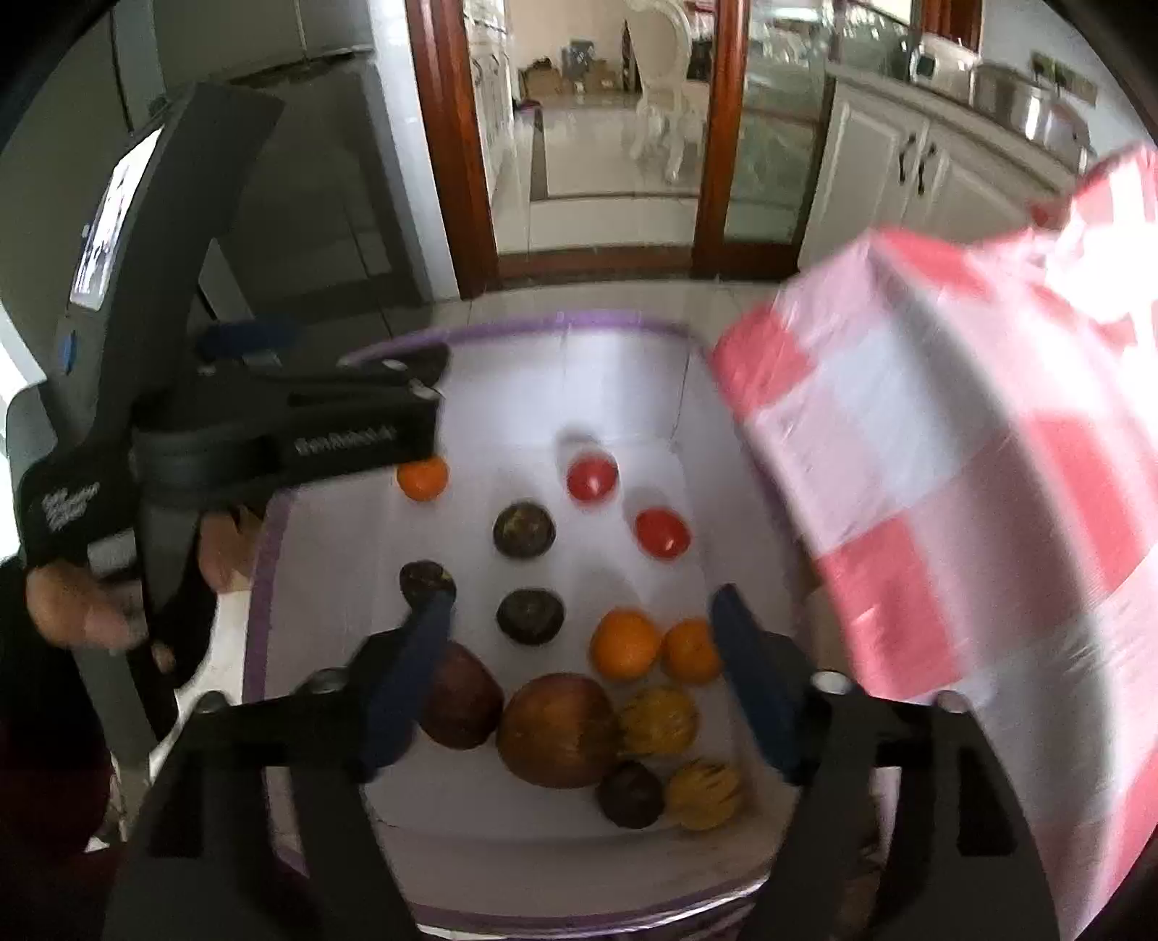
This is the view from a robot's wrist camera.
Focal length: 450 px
Towing the red tomato near (665, 537) and the large brown fruit near (561, 727) away from the lens together, is the red tomato near (665, 537) the trailing one?
no

If a portrait-mode effect kept the foreground crisp and blurred the background, which of the red tomato near (665, 537) or the large brown fruit near (561, 727) would end up blurrier?
the red tomato

